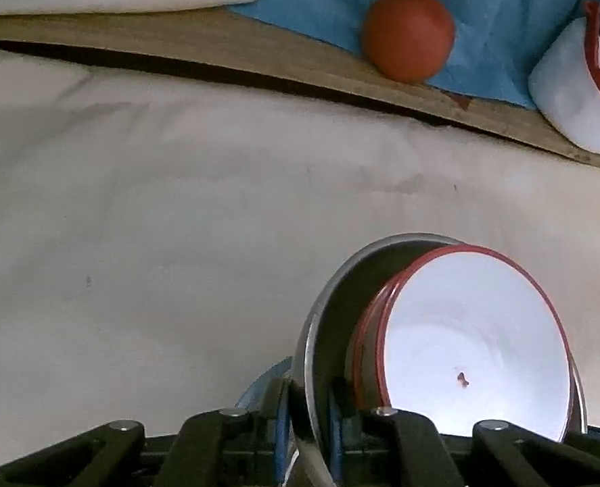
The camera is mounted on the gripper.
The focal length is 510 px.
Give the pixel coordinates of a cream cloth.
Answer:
(101, 223)
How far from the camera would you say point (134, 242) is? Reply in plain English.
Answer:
Depth: 10.6 inches.
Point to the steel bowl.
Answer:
(337, 317)
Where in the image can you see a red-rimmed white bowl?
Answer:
(473, 344)
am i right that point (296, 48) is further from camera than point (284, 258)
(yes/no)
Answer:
yes
